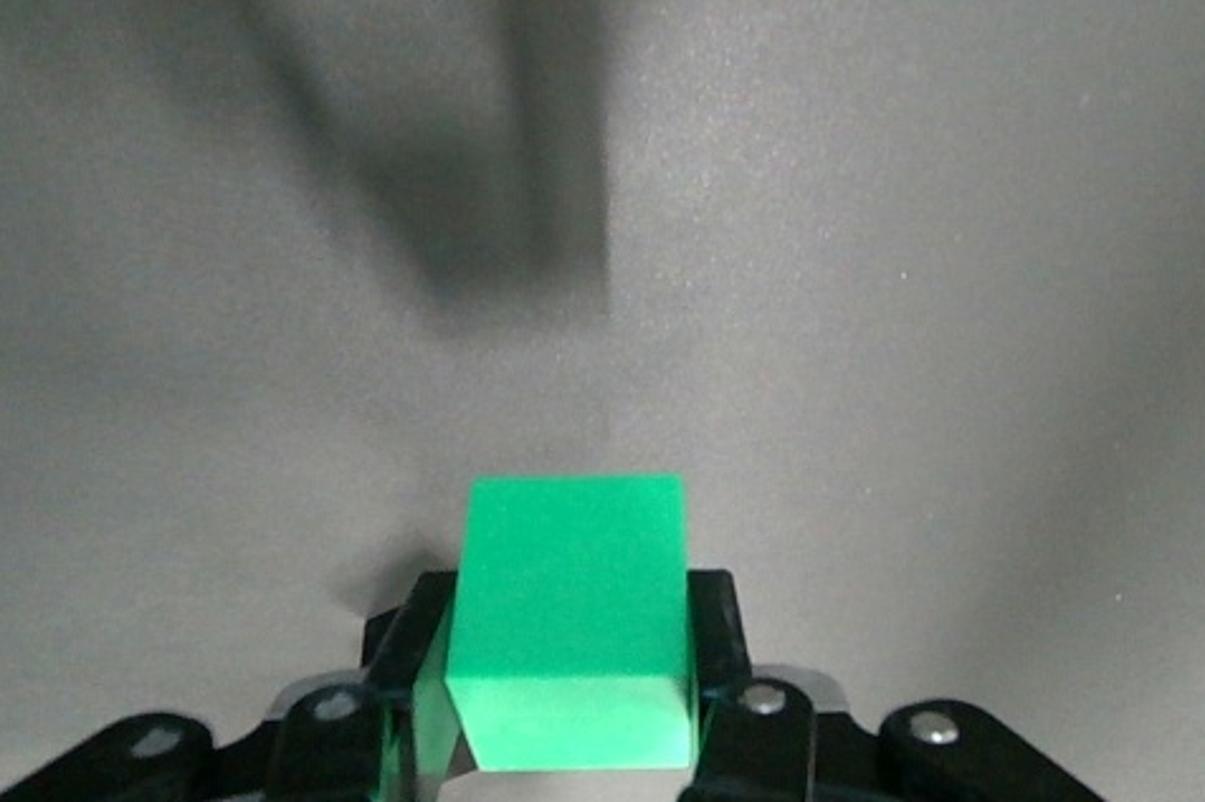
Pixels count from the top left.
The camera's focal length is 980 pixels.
estimated width of the green cube located at (570,621) (centimeters) = 3.4
